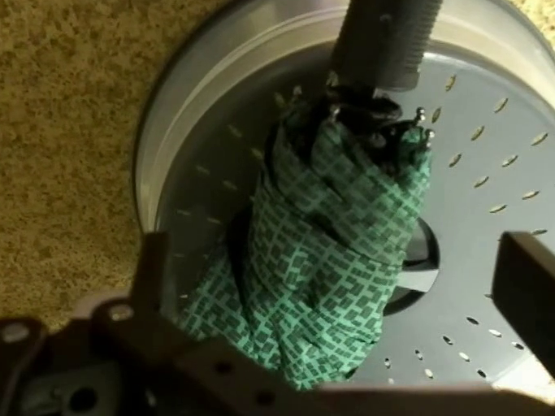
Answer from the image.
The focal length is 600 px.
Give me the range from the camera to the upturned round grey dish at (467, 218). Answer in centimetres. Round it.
around 28cm
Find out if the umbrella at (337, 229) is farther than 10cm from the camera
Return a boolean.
true
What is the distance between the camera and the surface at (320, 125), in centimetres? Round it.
around 22cm
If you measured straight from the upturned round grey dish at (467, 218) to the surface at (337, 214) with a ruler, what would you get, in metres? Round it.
around 0.09m
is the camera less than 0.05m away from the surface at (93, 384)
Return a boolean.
false
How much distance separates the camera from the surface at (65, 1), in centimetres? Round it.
around 31cm
